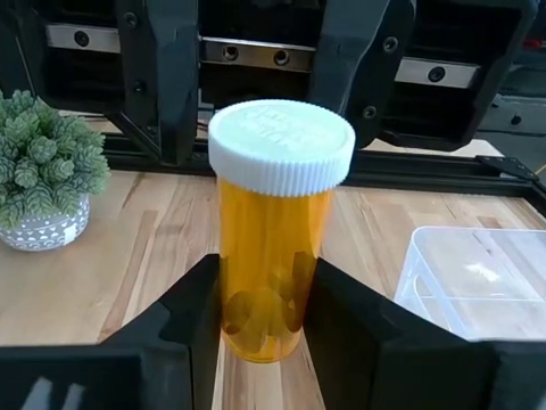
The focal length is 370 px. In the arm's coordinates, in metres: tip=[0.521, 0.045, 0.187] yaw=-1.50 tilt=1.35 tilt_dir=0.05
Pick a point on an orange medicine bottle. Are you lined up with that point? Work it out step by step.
Orange medicine bottle: at (273, 246)
Spot straight below the gripper: (267, 267)
Offset right in the picture ≈ -0.004 m
Offset up in the picture ≈ -0.022 m, ignoring height (the point only appears above the landing spot because of the viewpoint)
Picture right, in the arm's axes = (cos(yaw), sin(yaw)) = (cos(-1.50), sin(-1.50)) = (0.071, -0.997)
Picture up, in the arm's axes = (-sin(yaw), cos(yaw)) = (0.997, 0.071)
Move = offset right × picture right + offset up × picture up = -0.004 × (0.071, -0.997) + (-0.022) × (0.997, 0.071) = (-0.022, 0.002) m
New position = tip + move = (0.521, 0.045) + (-0.022, 0.002) = (0.499, 0.047) m
Distance to move = √((-0.022)² + 0.002²) = 0.022 m
Lined up (within 0.02 m)? 0.022 ≥ 0.02, so no
